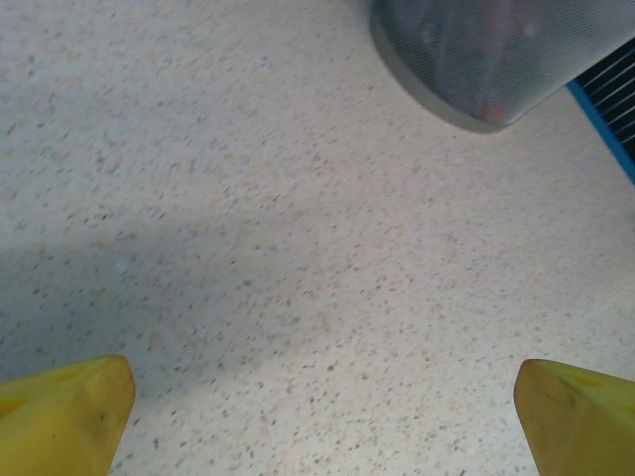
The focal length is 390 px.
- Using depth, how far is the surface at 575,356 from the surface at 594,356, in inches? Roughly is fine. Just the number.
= 1
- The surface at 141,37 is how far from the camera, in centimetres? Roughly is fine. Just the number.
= 29
